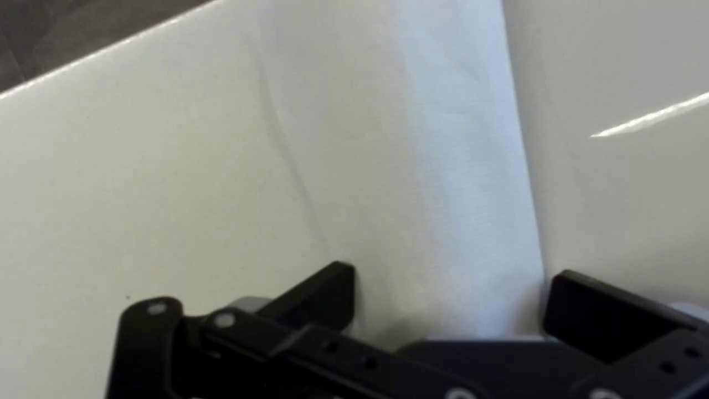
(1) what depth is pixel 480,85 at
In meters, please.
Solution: Roughly 0.126 meters from the viewpoint.
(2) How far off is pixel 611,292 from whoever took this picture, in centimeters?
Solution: I'd say 11.7 centimeters.
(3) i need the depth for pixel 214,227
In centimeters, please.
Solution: Looks like 13.9 centimeters.
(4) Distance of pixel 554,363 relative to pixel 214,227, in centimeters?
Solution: approx 10.8 centimeters
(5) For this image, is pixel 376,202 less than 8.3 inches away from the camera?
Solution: yep
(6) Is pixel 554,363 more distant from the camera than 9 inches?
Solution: nope
